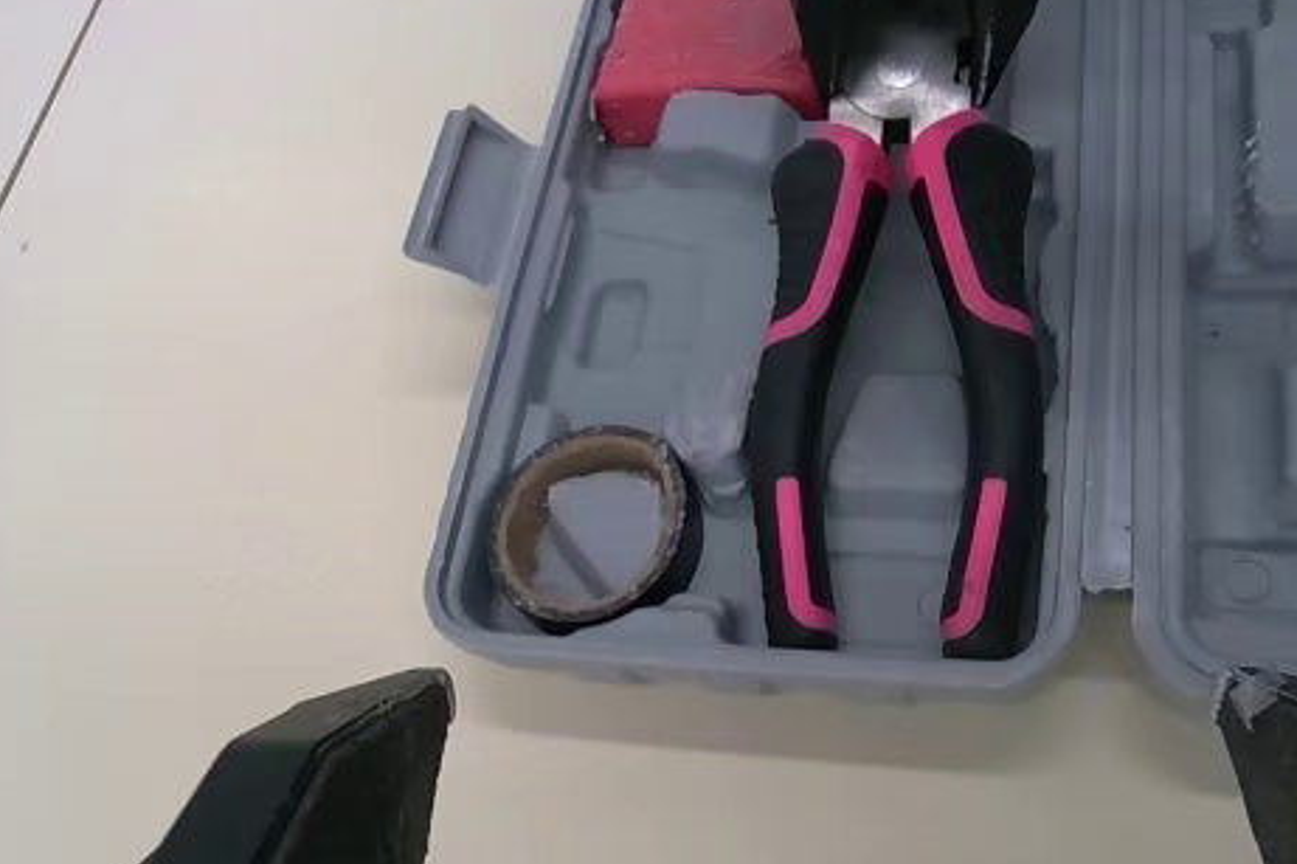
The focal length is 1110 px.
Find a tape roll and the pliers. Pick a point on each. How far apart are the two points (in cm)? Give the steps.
Tape roll: at (597, 451), depth ≈ 22.2 cm
Pliers: at (915, 66), depth ≈ 21.2 cm
Offset across the image ≈ 9.6 cm
Depth offset = 22.2 - 21.2 = 1.0 cm
Distance = √(offset across the image² + depth offset²) = √(9.6² + 1.0²) = 9.7 cm
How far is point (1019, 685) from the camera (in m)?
0.179
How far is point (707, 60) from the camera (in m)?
0.246
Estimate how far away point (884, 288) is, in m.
0.229
